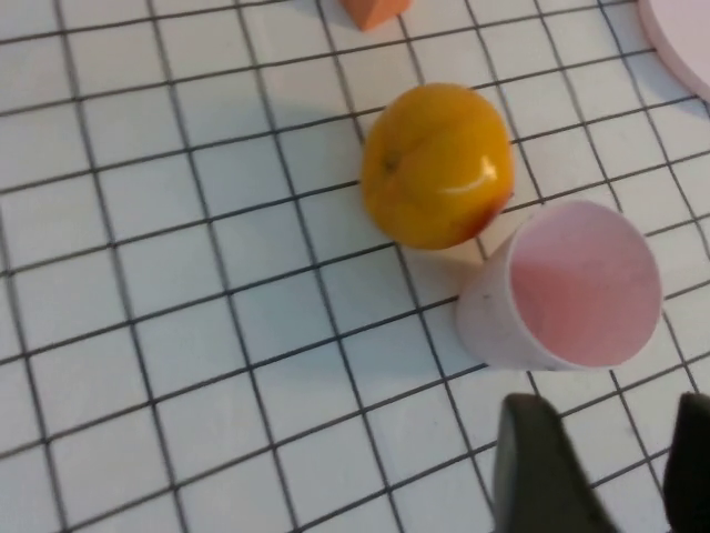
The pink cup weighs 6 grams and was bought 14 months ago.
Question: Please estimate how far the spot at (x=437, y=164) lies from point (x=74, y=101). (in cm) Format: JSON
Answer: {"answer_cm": 19.4}

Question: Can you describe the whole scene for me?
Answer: A white surface with a dark grid pattern holds a shiny yellow-orange fruit-like object and a pale pink cup lying close together. Part of an orange object shows at the top edge, and part of a pale pink rounded item is in the top right corner. Dark, blurry gripper fingers reach in from the bottom right.

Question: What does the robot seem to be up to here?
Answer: The gripper seems to be hovering over a few objects on a grid-patterned surface, perhaps about to pick one up.

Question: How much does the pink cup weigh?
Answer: 6 grams

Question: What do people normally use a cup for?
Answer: A cup is normally used for holding and drinking beverages.

